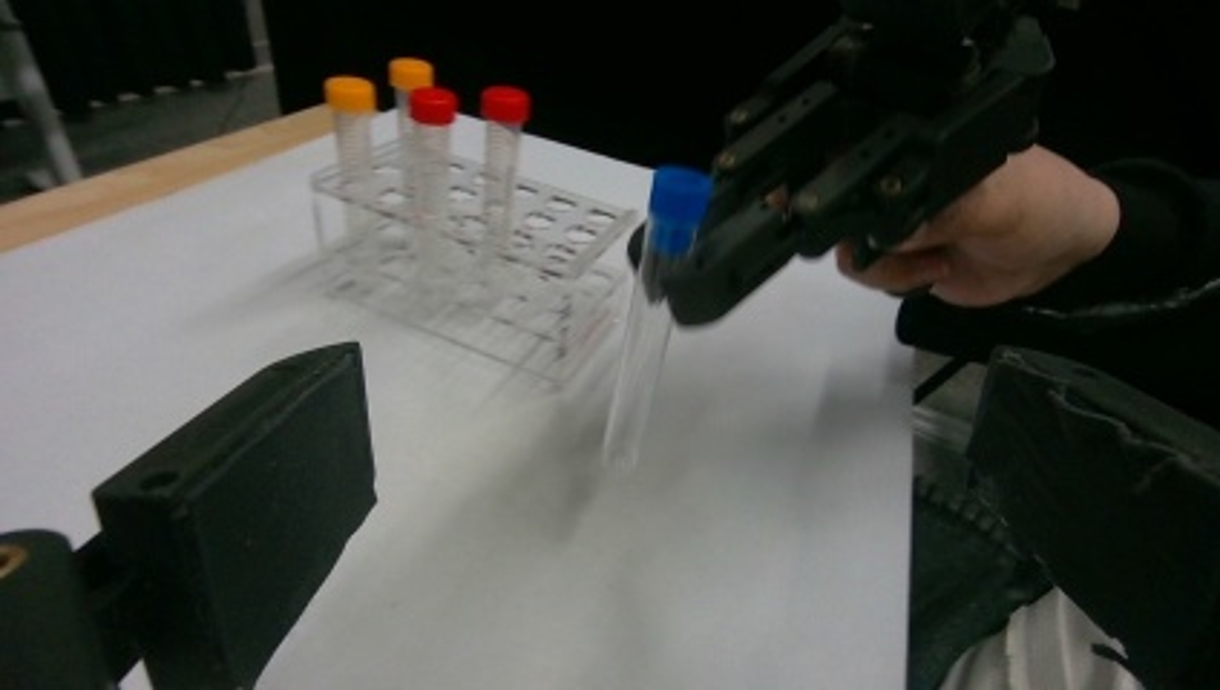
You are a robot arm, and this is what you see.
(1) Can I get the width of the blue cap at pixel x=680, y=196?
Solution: 14mm
